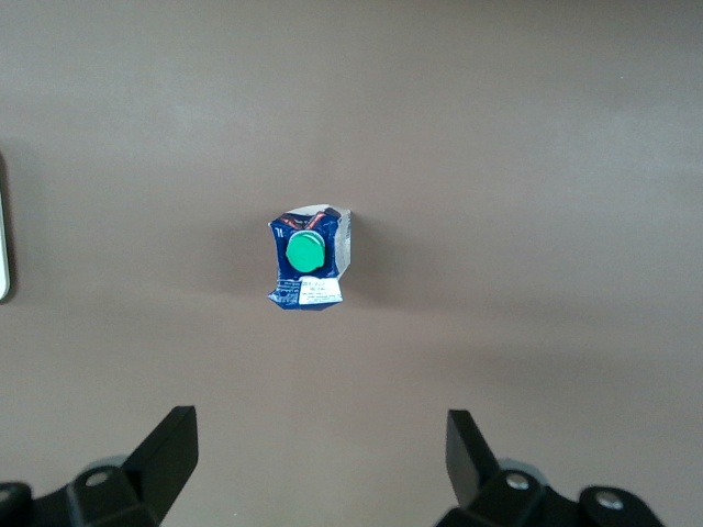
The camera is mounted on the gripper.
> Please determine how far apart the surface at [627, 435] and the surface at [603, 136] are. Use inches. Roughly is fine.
16
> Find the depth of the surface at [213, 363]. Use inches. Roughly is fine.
23
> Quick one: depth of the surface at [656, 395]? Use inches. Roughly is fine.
22
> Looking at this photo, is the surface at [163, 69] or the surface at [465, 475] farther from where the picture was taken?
surface at [163, 69]
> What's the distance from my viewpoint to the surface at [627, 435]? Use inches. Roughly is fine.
23
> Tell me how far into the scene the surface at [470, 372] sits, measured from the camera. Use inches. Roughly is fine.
23
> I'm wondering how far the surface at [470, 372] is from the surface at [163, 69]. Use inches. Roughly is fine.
22
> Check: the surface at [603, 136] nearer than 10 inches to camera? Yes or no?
No
